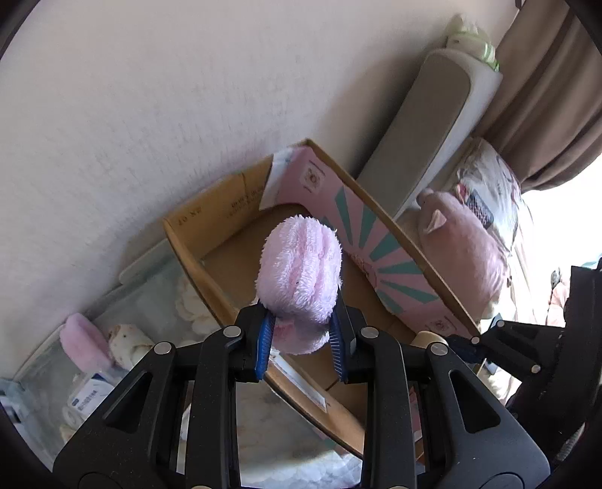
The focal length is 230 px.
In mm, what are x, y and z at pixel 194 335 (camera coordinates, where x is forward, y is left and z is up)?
(256, 135, -118)

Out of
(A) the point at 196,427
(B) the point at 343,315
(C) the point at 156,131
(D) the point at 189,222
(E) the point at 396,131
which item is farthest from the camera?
(E) the point at 396,131

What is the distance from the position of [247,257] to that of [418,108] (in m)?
0.41

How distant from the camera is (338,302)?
10.4 cm

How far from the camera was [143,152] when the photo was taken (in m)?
0.15

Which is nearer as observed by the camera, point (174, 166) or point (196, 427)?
point (196, 427)

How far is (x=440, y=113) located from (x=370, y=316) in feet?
1.19

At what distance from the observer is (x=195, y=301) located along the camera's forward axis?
274mm

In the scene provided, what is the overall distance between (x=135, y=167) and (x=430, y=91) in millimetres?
447

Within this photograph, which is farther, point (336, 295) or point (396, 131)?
point (396, 131)

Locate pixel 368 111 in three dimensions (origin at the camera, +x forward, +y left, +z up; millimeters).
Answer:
(357, -123, 239)

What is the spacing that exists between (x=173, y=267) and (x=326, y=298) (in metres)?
0.26

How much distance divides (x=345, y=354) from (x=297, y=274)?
1.54 inches

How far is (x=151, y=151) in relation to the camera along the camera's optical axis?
15.2 centimetres

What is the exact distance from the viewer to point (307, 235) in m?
0.11

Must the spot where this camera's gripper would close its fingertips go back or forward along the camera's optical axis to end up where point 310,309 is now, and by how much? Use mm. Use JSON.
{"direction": "back", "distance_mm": 34}

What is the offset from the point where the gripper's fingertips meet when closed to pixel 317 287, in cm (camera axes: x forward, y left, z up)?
(-3.2, -0.8, 1.6)

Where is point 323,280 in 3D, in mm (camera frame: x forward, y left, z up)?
(100, -10, -16)

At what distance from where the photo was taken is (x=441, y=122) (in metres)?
0.32

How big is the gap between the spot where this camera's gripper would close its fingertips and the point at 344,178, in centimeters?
16.8

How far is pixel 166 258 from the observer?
0.881ft

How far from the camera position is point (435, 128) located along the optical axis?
333 millimetres

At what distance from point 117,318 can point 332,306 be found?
0.31 m

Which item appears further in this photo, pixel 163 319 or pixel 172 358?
pixel 163 319

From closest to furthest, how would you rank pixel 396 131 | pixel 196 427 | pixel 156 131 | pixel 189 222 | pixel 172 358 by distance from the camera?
pixel 196 427
pixel 172 358
pixel 156 131
pixel 189 222
pixel 396 131

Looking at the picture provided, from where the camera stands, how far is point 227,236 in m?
0.30

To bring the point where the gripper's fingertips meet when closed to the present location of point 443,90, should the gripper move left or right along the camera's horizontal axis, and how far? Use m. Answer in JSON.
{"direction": "right", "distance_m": 0.243}
